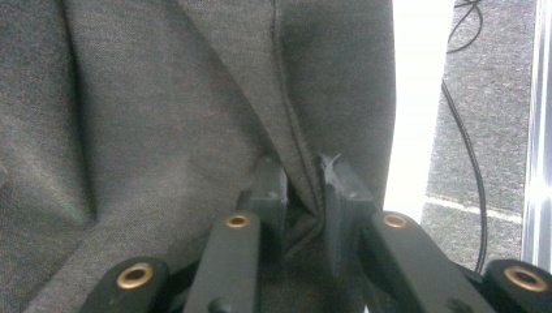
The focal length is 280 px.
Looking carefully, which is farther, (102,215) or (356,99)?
(102,215)

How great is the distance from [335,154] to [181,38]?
9.4 centimetres

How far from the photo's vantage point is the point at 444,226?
77.1cm

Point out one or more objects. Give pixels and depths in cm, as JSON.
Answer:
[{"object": "skirt", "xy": [162, 118], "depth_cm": 14.1}]

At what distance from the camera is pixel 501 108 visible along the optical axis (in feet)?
2.631

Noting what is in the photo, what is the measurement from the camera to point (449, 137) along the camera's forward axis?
800 millimetres

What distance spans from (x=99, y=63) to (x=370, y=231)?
149mm

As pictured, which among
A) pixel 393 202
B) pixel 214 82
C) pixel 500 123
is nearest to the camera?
pixel 393 202

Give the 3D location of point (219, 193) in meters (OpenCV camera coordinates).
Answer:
(-0.025, 0.017, 0.127)

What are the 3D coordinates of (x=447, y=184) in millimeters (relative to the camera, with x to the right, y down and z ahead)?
(478, 78, 784)

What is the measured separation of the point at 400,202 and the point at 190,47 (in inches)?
4.63

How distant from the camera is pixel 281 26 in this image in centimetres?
10.8

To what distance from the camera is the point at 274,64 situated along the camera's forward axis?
113 mm

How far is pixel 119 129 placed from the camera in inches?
5.81

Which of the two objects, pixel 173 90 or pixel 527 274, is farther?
pixel 173 90

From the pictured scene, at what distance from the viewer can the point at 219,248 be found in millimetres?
64

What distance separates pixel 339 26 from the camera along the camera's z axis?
111mm

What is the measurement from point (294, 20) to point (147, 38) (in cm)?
7.8
